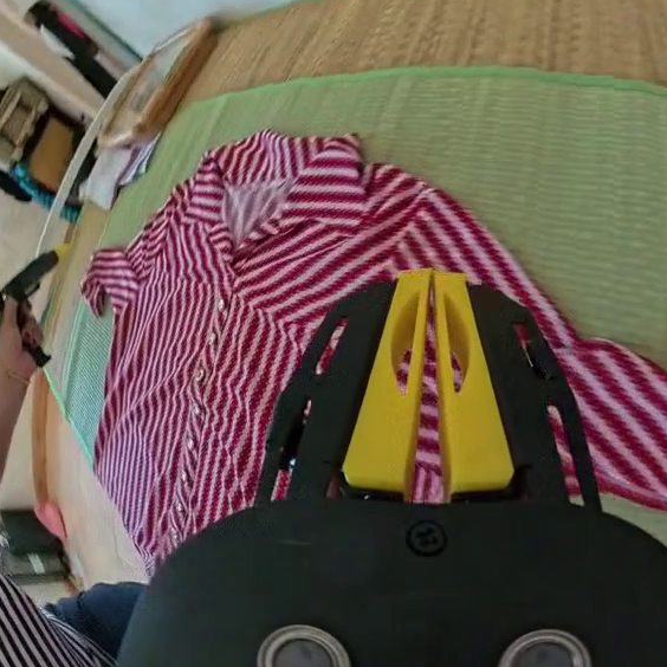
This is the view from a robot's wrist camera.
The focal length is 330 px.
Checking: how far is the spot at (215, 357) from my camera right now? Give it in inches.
11.6 inches
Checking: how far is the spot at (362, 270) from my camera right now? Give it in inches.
8.8 inches
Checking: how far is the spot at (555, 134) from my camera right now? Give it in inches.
6.3 inches
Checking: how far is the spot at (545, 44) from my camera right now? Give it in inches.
6.3 inches
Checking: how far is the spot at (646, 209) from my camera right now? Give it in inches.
4.9 inches
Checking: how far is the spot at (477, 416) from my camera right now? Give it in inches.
2.7 inches
